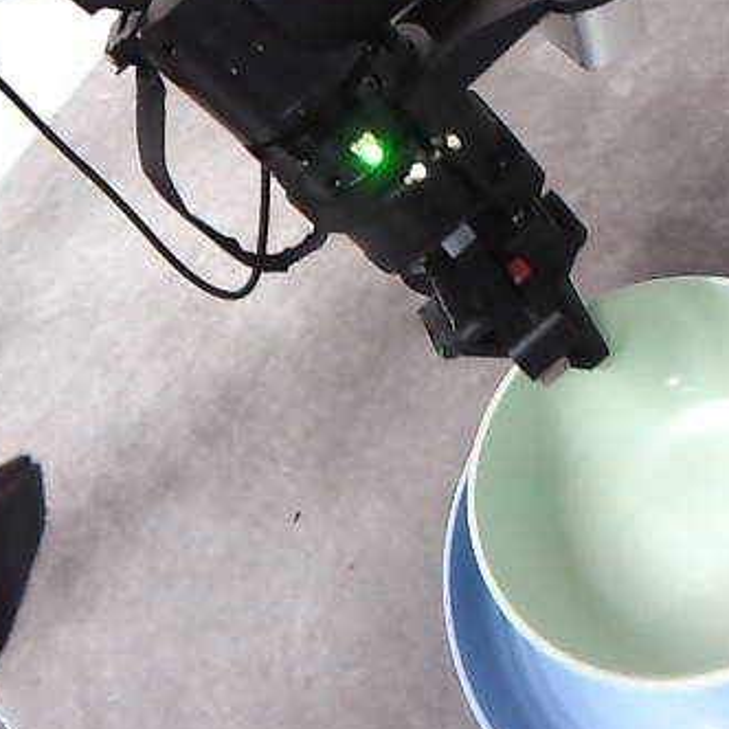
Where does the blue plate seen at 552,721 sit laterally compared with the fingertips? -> 0.048 metres to the right
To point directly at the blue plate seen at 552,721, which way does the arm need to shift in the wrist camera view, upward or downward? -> Down
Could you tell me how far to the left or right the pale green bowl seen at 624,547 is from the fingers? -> 0.074 metres to the right
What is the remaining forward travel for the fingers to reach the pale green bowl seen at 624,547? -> About 0.173 metres
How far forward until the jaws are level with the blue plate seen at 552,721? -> About 0.149 metres
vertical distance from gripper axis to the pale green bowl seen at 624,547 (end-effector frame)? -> 0.145 metres down
